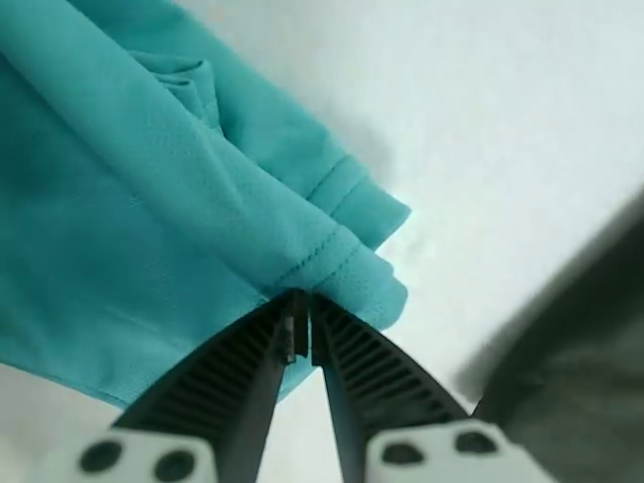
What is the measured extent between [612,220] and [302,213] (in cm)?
10.7

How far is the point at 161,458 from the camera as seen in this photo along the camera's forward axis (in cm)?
7.1

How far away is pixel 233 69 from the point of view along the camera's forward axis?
133 mm

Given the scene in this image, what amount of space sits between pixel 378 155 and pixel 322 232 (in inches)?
1.41

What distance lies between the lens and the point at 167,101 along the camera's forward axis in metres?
0.125

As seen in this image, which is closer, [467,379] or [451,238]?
[451,238]

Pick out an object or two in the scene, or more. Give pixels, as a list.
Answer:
- teal shirt [131, 220]

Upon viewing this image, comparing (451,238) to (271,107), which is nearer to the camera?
(271,107)

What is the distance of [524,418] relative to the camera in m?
0.167

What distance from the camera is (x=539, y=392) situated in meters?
0.164

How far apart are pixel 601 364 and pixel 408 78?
116 millimetres

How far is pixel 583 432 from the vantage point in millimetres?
164

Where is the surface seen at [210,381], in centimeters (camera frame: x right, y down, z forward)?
(-2.5, 2.9, 9.4)

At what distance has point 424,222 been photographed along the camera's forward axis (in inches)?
6.27

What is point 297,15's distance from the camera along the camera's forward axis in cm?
13.2

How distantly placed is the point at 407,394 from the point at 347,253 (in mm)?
52

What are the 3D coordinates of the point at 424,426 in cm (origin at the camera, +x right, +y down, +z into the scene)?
(1.6, 3.3, 8.1)

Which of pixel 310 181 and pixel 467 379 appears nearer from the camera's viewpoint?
pixel 310 181
